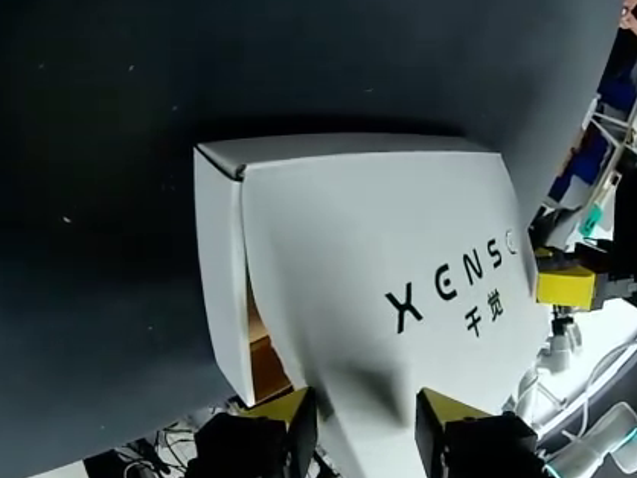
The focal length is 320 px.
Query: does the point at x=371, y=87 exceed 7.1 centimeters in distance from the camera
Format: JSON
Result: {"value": true}
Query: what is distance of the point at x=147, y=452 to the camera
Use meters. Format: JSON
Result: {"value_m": 0.782}
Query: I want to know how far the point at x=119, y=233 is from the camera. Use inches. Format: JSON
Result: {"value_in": 4.6}
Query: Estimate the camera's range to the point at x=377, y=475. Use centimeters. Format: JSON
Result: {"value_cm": 9.4}
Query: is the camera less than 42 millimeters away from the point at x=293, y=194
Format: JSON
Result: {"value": false}
